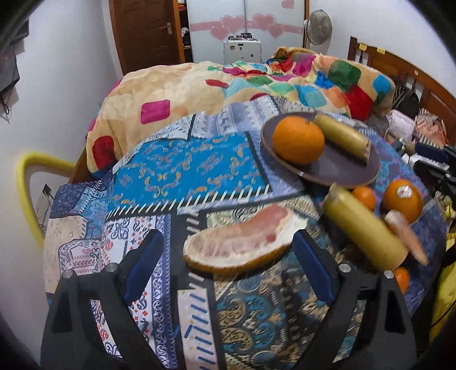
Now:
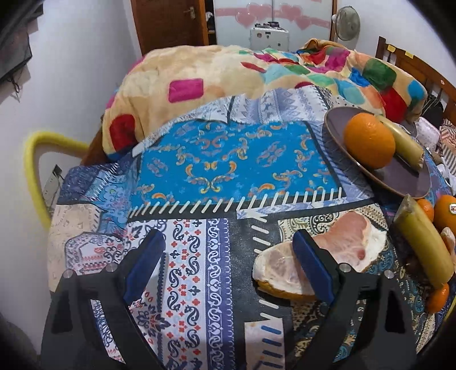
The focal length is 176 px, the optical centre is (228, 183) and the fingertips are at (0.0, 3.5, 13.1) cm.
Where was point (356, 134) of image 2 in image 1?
[282, 138]
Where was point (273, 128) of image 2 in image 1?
[215, 141]
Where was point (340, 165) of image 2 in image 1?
[271, 165]
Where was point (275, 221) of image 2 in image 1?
[204, 214]
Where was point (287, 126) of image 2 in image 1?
[228, 138]
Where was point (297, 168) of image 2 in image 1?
[230, 172]
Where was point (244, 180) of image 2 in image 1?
[185, 185]
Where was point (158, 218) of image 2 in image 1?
[124, 217]
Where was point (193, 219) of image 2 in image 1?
[147, 216]
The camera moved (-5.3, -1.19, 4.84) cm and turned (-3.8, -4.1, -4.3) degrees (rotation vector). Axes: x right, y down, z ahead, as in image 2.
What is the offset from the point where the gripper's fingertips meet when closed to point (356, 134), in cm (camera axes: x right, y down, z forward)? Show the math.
In image 1: (282, 138)
Lens distortion: too large to triangulate
Depth by eye ≈ 13.8 cm
Right of the camera ≈ 13.1 cm
Down from the camera ≈ -5.0 cm
Offset = (right, down, depth) - fingertips = (13.1, -5.0, 13.8) - (0.0, 3.5, 13.1) = (13.1, -8.5, 0.7) cm
Between the fingers? no
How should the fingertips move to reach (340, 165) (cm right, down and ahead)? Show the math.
In image 1: (271, 165)
Lens distortion: too large to triangulate
Depth by eye ≈ 17.3 cm
Right of the camera ≈ 12.9 cm
Down from the camera ≈ -2.1 cm
Offset = (right, down, depth) - fingertips = (12.9, -2.1, 17.3) - (0.0, 3.5, 13.1) = (12.9, -5.6, 4.2) cm
Between the fingers? no
